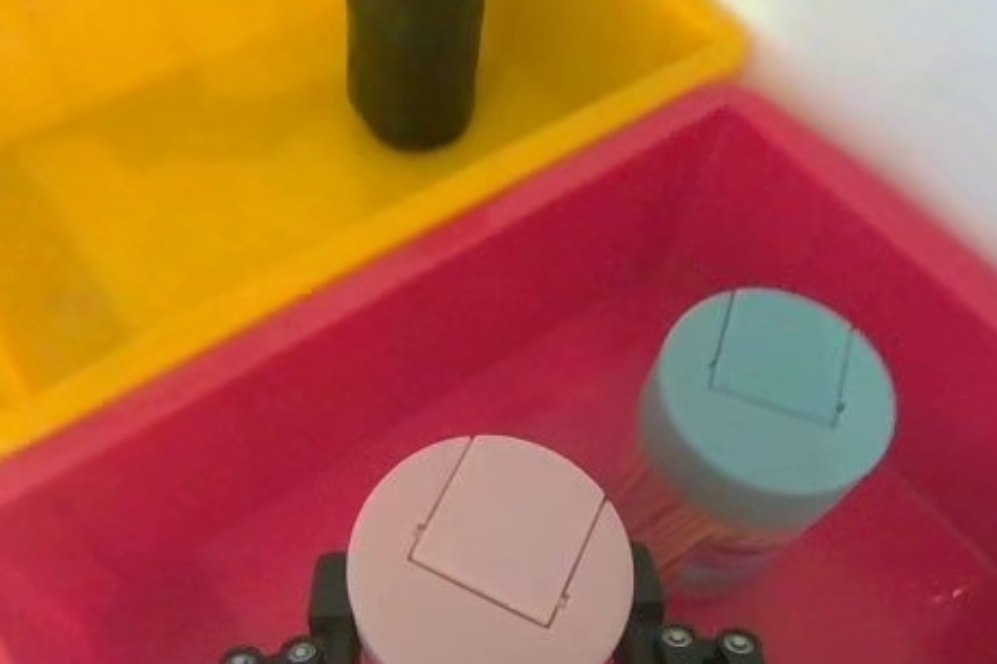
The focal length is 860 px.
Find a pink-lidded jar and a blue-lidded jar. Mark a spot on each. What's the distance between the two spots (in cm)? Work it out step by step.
Pink-lidded jar: pixel (488, 571), depth ≈ 14.3 cm
Blue-lidded jar: pixel (767, 412), depth ≈ 17.2 cm
Gap in the image plane ≈ 6.3 cm
Depth gap = 17.2 - 14.3 = 2.9 cm
Distance = sqrt(gap in the image plane^2 + depth gap^2) = sqrt(6.3^2 + 2.9^2) = 6.9 cm
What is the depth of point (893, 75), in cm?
22.5
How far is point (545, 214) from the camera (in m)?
0.220
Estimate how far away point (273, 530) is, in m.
0.239
